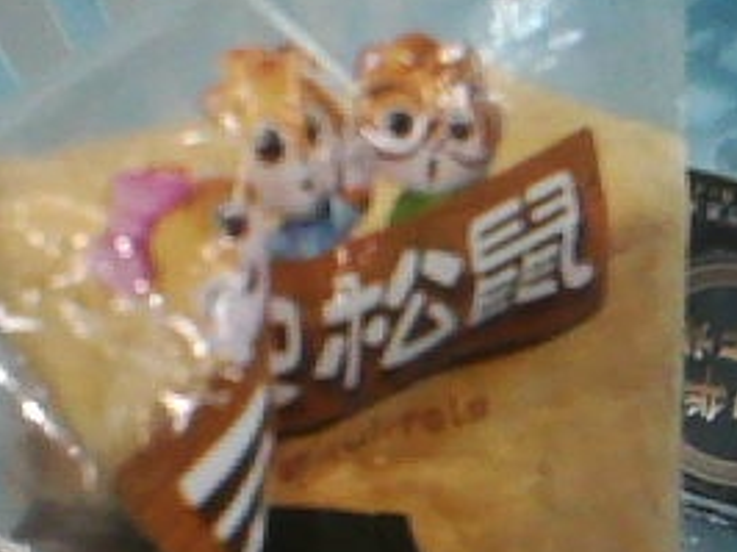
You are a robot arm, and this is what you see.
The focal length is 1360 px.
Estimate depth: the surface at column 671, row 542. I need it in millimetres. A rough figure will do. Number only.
153
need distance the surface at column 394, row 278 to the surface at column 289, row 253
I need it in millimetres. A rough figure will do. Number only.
11
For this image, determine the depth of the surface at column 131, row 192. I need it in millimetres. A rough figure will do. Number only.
105
